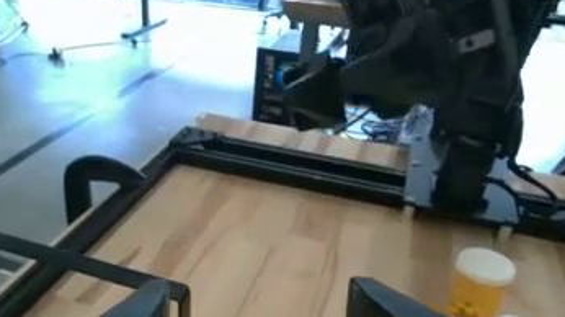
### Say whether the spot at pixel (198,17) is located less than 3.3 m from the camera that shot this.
no

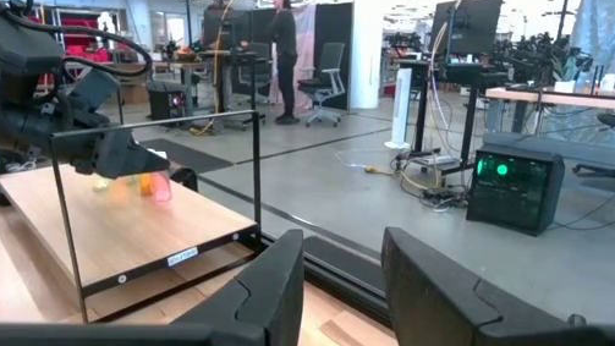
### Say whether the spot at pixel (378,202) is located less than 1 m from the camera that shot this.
no

